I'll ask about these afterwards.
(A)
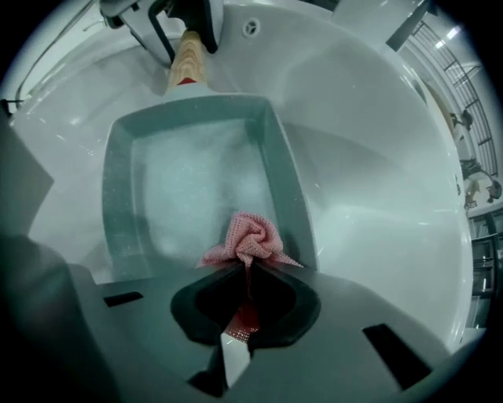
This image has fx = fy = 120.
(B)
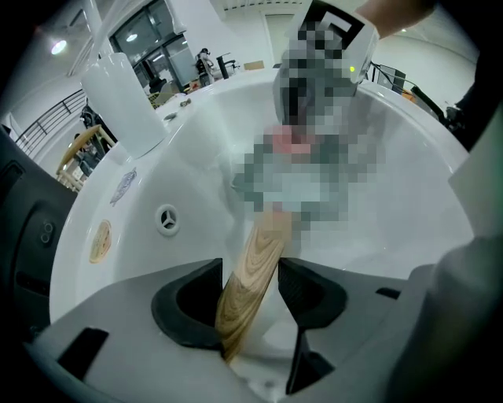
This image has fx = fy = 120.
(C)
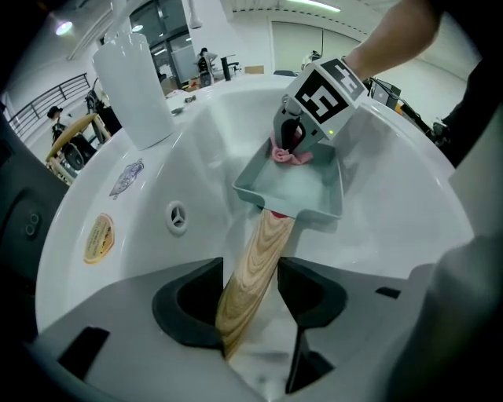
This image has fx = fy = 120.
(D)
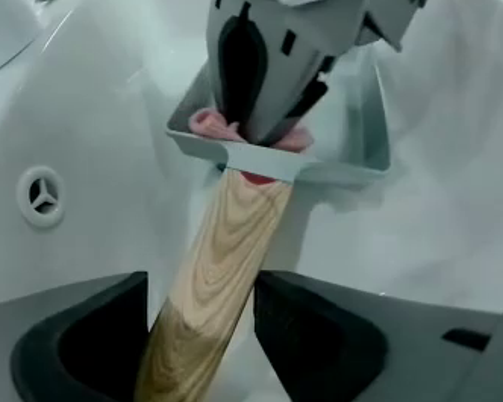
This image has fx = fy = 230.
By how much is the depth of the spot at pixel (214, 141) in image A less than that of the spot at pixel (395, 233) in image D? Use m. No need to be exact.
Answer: 0.06 metres
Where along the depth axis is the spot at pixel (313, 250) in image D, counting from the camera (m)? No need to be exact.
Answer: ~0.18 metres
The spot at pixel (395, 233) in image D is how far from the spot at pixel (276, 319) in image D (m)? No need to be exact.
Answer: ~0.14 metres
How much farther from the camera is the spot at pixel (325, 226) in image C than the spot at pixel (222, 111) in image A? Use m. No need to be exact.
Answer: 0.07 metres
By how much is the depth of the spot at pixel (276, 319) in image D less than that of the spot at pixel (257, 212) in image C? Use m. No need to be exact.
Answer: 0.12 metres
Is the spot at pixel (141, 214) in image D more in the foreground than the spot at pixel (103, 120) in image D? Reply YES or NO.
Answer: NO
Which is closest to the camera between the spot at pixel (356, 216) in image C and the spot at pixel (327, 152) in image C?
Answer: the spot at pixel (356, 216) in image C
